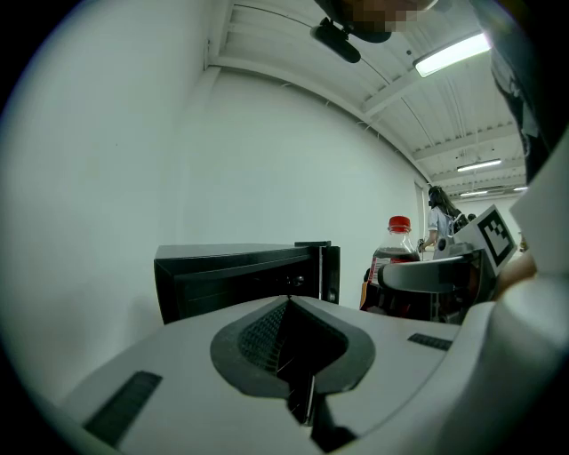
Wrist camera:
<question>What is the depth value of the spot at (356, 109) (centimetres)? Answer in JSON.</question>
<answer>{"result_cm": 133.2}</answer>
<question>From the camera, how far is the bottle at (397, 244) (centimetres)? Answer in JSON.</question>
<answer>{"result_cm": 13.2}</answer>
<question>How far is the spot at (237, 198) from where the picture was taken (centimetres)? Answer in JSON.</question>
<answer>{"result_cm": 89.8}</answer>
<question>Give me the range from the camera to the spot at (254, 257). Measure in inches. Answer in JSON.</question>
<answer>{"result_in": 9.0}</answer>
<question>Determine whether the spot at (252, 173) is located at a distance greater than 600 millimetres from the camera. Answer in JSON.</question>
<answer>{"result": true}</answer>
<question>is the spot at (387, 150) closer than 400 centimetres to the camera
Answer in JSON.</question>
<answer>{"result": true}</answer>
